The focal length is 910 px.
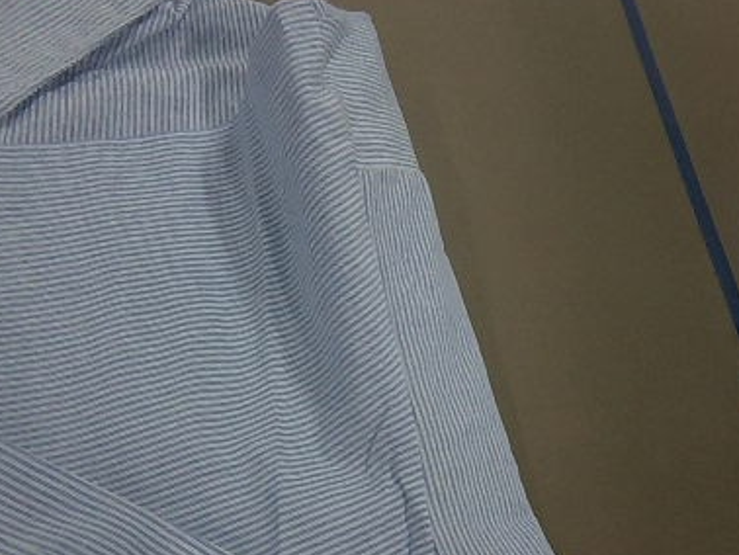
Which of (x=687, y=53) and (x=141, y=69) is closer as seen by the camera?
(x=141, y=69)

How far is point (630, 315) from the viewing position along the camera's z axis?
401 millimetres

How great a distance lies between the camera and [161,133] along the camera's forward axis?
0.365 meters

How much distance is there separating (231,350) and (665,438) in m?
0.184

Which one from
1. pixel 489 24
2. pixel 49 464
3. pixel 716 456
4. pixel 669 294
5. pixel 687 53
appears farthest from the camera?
pixel 687 53

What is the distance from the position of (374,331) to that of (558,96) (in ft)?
0.666

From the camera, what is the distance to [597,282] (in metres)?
0.404

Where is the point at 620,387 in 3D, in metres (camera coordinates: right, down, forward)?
(0.106, 0.047, 0.379)

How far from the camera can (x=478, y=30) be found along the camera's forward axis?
18.12 inches

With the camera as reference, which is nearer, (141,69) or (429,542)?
(429,542)

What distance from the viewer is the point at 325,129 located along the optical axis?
322 mm

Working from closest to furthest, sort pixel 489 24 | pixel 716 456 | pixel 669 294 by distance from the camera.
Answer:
pixel 716 456 < pixel 669 294 < pixel 489 24

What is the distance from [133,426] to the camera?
0.987ft

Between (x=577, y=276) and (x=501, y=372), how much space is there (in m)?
0.068

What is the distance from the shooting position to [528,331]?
1.239 ft

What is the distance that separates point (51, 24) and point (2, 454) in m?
0.172

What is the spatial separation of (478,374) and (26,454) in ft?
0.525

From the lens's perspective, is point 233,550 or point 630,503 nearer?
point 233,550

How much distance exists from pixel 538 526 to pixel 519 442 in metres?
0.035

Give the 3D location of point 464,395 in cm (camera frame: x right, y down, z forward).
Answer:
(3.5, 4.3, 32.9)

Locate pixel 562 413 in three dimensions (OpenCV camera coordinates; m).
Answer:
(0.078, 0.055, 0.363)

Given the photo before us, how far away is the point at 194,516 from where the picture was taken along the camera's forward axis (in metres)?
0.292

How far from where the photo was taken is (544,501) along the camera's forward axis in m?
0.340
